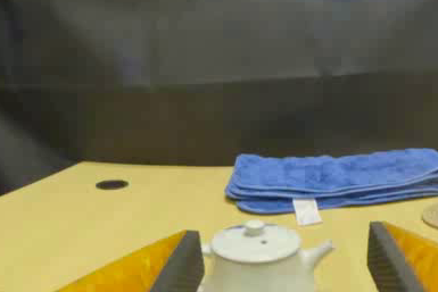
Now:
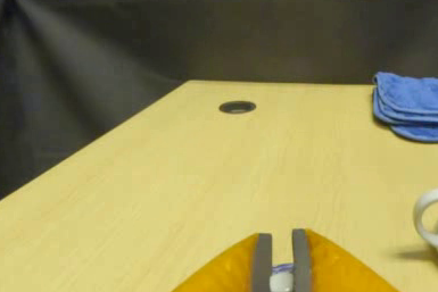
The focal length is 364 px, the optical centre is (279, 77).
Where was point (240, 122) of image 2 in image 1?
[110, 195]
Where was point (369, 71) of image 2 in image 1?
[236, 153]
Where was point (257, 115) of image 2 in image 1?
[126, 191]
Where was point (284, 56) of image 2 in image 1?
[160, 139]
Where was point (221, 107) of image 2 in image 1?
[98, 184]
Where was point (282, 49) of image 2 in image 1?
[157, 133]
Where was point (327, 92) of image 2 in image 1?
[194, 173]
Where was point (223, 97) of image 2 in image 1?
[103, 176]
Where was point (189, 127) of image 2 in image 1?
[66, 197]
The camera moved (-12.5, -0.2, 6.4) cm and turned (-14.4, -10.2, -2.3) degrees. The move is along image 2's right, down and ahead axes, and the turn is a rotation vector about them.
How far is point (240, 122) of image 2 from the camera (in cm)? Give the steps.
In image 1: (110, 195)
Lens distortion: too large to triangulate
Depth by eye ≈ 51.7 cm
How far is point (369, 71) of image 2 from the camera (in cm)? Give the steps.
In image 1: (236, 153)
Lens distortion: too large to triangulate
Depth by eye ≈ 67.3 cm
